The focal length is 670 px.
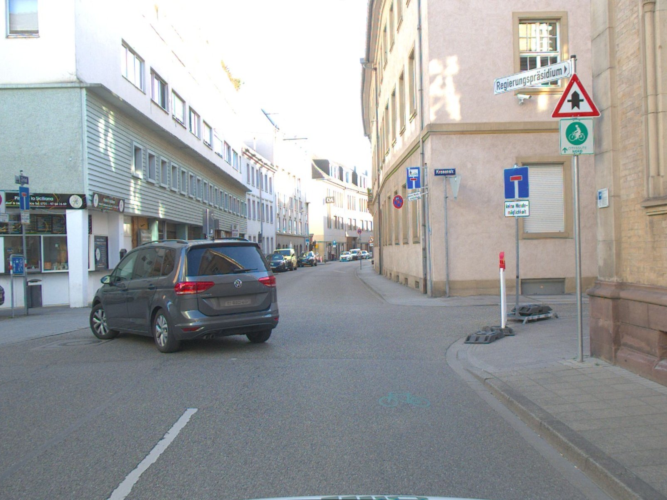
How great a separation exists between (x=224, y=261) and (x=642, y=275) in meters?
5.52

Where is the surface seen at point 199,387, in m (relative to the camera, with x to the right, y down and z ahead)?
(-1.45, 1.42, 7.29)

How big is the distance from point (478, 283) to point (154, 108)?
16.1m

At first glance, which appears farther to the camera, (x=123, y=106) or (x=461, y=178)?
(x=123, y=106)

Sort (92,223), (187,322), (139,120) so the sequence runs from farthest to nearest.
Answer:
(139,120) → (92,223) → (187,322)

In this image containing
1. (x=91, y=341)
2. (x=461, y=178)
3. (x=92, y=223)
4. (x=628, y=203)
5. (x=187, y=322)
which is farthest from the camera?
(x=92, y=223)

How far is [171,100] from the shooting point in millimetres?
31490

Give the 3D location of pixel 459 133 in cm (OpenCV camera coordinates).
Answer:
(383, -338, 2037)

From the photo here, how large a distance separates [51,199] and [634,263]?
17069 millimetres

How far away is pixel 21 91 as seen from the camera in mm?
20074

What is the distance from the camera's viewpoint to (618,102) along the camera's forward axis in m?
7.85

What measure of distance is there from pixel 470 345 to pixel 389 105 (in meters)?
22.3

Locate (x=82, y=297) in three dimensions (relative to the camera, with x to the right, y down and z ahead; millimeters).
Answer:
(-7513, 1349, 20218)

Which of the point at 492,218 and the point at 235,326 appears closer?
the point at 235,326

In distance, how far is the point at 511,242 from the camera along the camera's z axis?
2042 cm

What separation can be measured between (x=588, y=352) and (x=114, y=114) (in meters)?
18.4

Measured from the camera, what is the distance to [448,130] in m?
20.3

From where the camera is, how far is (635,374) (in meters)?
7.15

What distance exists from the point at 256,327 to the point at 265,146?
63.4 m

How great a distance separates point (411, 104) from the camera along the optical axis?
24481 millimetres

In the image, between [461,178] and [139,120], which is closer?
[461,178]

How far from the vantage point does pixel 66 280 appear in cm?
2145

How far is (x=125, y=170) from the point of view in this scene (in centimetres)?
2358
